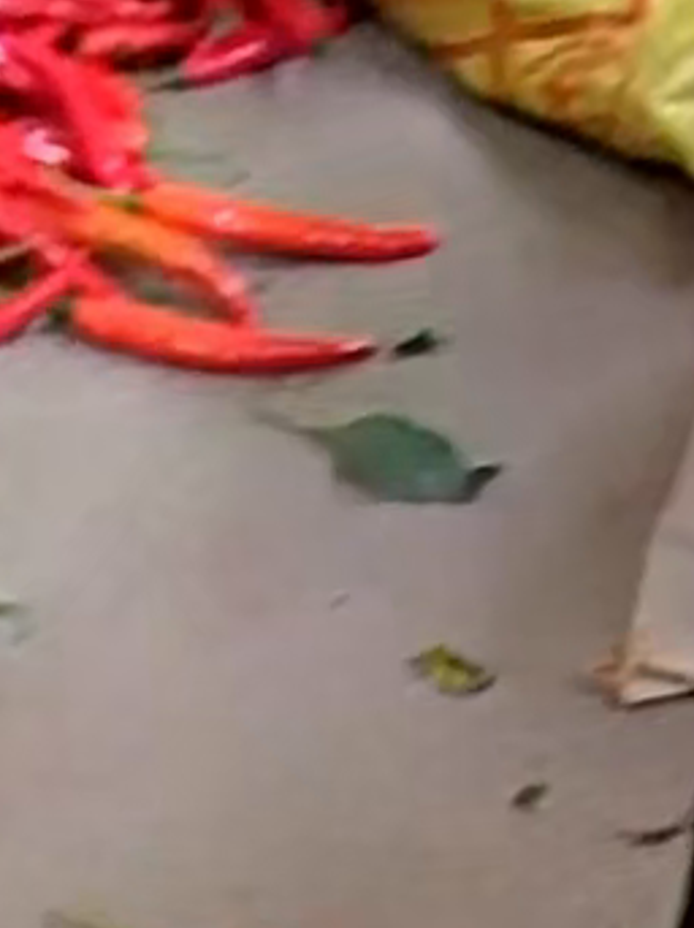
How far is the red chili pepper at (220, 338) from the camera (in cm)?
83.4
